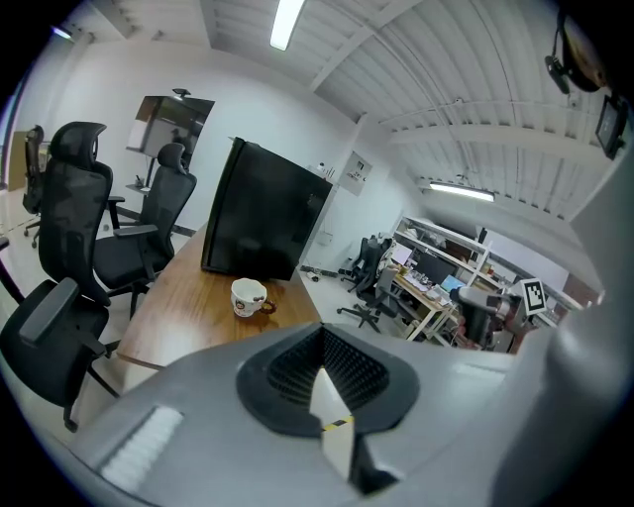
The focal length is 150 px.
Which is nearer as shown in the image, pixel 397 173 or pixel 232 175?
pixel 232 175

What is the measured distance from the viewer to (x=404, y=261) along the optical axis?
2574mm

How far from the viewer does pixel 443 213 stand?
3219 mm

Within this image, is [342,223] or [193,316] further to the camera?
[342,223]

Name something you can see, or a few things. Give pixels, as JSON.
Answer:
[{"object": "brown handle", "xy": [268, 308]}]

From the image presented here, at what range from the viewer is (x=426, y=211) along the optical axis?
362.9cm

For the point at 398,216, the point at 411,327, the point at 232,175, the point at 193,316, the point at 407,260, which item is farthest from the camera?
the point at 398,216

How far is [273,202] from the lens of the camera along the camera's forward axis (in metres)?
0.485

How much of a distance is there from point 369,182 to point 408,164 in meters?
1.390

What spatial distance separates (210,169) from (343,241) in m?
2.326

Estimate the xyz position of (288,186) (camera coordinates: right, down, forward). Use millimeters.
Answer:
(-103, -224, 480)

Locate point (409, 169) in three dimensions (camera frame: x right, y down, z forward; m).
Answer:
(2.018, -1.848, 2.798)

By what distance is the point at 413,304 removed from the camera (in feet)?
8.910

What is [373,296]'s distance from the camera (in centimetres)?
163.1

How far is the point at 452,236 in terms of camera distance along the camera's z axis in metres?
2.328

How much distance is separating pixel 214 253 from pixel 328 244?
6.957 feet

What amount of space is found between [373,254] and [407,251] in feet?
2.428

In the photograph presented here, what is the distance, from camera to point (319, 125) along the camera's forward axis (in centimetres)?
180.5
